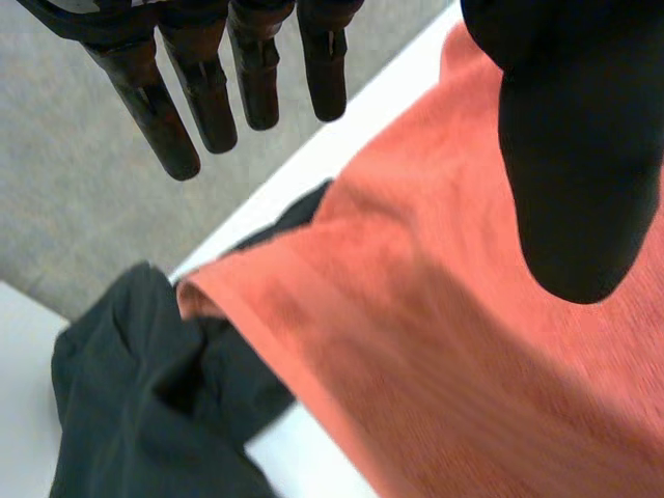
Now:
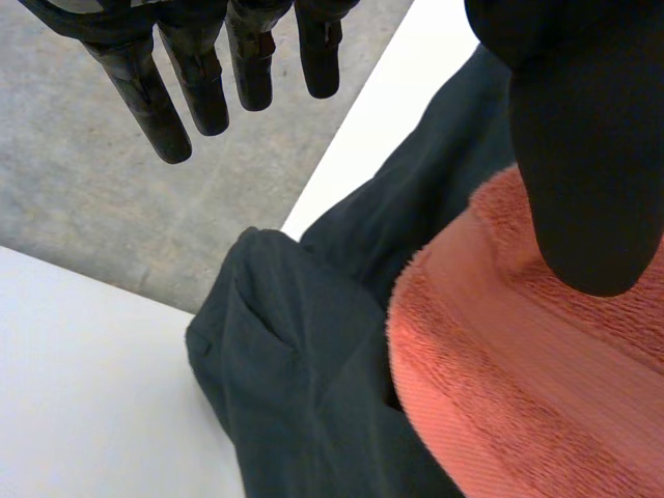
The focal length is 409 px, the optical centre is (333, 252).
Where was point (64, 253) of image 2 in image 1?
out of view
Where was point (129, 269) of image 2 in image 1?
[24, 270]
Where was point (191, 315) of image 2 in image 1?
[67, 323]
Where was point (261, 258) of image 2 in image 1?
[140, 288]
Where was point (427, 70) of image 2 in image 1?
[315, 178]
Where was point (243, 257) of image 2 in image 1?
[127, 284]
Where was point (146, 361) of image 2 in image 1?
[11, 354]
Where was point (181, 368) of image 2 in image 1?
[42, 370]
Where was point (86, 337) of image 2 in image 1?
out of view
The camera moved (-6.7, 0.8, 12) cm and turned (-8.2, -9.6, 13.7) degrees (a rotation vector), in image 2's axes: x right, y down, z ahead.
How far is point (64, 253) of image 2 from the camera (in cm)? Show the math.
Match in image 1: out of view, so can't triangulate
Depth by eye ≈ 52.2 cm
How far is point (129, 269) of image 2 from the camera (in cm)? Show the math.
Match in image 1: (24, 270)
Lens distortion: small
Without the rotation = (24, 270) rotated by (8.2, 9.6, -13.7) degrees = (126, 270)
Shift in x = 126 − 129 = -3 px, too small to triangulate
Depth by eye ≈ 55.7 cm
